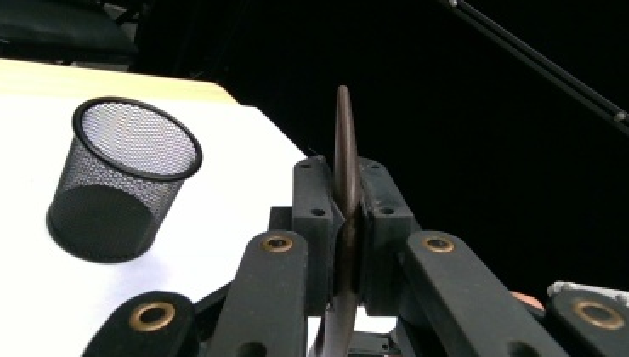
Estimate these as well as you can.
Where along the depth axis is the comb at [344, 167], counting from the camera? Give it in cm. It's about 9.6 centimetres away.
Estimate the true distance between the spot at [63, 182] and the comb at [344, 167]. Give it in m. I'd say 0.247 metres.
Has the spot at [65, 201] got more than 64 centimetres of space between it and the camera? no
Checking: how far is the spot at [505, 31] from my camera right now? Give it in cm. Estimated at 99.3 centimetres.
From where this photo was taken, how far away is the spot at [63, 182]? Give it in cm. Estimated at 25.9 centimetres.
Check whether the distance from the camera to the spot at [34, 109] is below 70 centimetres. yes
